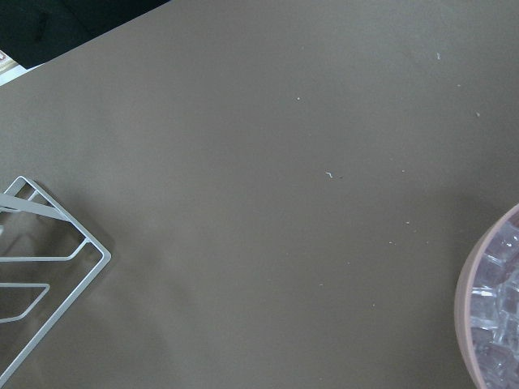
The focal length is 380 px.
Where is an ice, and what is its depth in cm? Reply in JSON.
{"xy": [483, 307], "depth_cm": 25.8}
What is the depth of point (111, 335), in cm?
36.1
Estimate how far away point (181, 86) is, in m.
0.408
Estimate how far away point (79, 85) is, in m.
0.422
